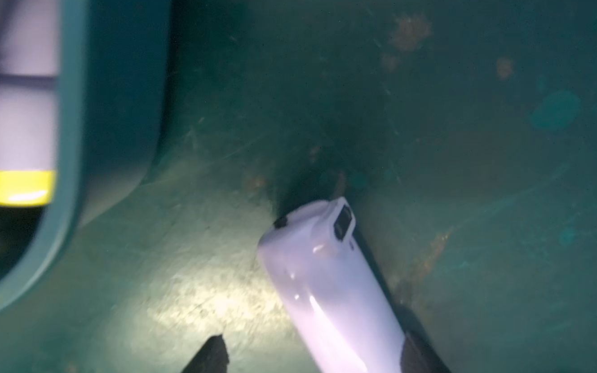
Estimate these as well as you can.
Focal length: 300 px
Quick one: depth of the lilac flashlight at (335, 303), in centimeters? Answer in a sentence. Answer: The camera sees the lilac flashlight at (335, 303) at a depth of 10.9 cm.
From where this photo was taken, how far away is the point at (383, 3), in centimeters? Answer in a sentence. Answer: The camera is separated from the point at (383, 3) by 12.0 cm.
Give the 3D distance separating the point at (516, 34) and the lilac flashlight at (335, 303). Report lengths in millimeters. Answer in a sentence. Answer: In the real scene, the point at (516, 34) and the lilac flashlight at (335, 303) are separated by 123 mm, point to point.
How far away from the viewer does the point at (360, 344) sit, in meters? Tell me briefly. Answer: The point at (360, 344) sits 0.113 m from the camera.
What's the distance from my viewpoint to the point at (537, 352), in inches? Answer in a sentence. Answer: The distance from the camera to the point at (537, 352) is 5.9 in.
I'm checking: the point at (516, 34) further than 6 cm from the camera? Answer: Yes
